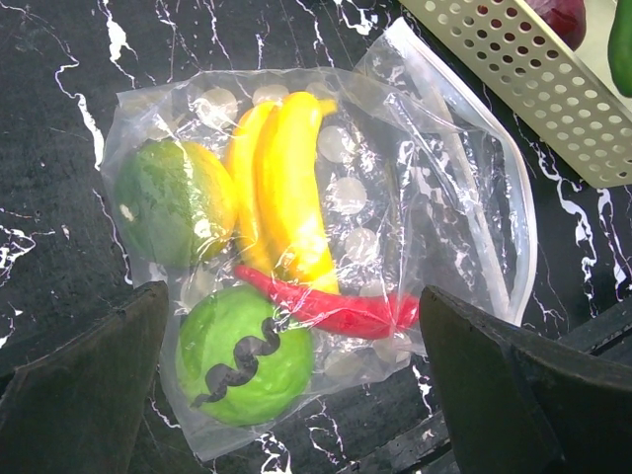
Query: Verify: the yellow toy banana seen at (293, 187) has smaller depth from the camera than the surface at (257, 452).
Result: Yes
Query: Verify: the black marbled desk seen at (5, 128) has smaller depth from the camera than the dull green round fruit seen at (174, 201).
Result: No
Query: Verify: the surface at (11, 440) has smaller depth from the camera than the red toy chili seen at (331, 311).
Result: Yes
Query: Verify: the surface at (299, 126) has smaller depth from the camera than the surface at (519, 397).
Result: No
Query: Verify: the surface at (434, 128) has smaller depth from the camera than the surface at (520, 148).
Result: Yes
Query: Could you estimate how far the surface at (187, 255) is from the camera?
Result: 9.0 inches
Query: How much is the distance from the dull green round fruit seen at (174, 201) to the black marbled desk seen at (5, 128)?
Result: 5.3 inches
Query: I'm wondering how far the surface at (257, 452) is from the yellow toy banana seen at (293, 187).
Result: 7.4 inches
